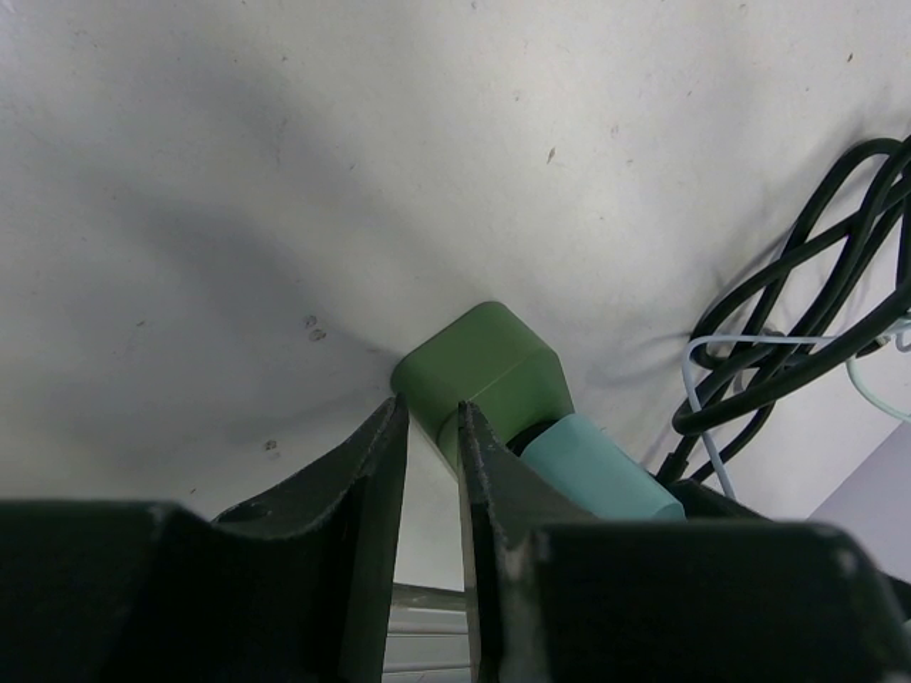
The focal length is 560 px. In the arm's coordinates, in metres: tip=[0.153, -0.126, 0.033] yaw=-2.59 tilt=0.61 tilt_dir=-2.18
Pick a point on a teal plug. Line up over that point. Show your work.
Teal plug: pixel (597, 477)
Going straight down, the gripper lands at: (381, 353)
Error right in the image: about 0.038 m
Error up in the image: about -0.021 m
Image right, in the arm's axes = (cos(yaw), sin(yaw)) = (cos(-2.59), sin(-2.59)) = (-0.852, -0.524)
Image up, in the arm's axes = (-sin(yaw), cos(yaw)) = (0.524, -0.852)
Move = error right * image right + error up * image up = 0.038 * (-0.852, -0.524) + (-0.021) * (0.524, -0.852) = (-0.043, -0.002) m
Goal = tip + move = (0.153, -0.126) + (-0.043, -0.002) = (0.110, -0.128) m
Length of the move = sqrt((-0.043)^2 + (-0.002)^2) = 0.043 m
Lined up before moving (within 0.02 m)? 0.043 >= 0.02, so no
